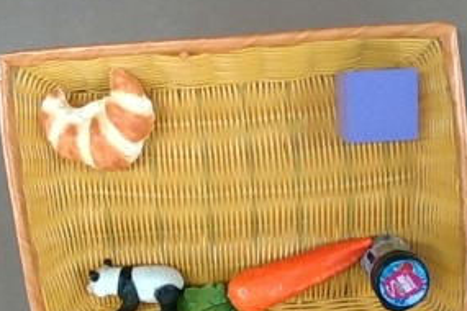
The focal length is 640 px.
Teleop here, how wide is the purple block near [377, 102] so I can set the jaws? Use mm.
70
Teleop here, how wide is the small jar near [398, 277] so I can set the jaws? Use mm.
44
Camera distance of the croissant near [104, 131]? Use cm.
55.6
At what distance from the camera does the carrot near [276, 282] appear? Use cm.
59.0
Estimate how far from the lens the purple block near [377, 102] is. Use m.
0.537
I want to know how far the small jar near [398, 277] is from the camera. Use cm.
53.3
